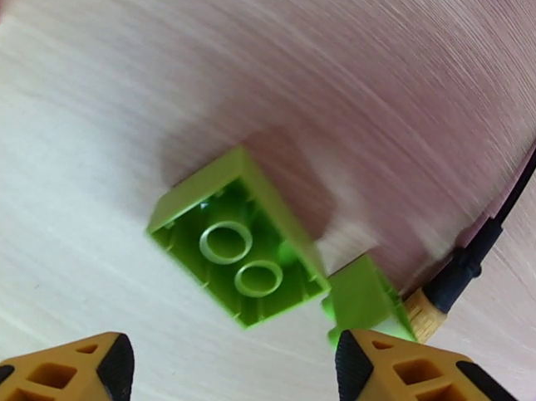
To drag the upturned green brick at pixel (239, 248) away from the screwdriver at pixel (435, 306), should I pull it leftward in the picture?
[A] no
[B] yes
[B] yes

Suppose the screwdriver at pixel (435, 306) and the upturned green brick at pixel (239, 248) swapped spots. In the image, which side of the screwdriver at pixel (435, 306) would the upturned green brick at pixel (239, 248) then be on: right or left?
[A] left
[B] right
[B] right

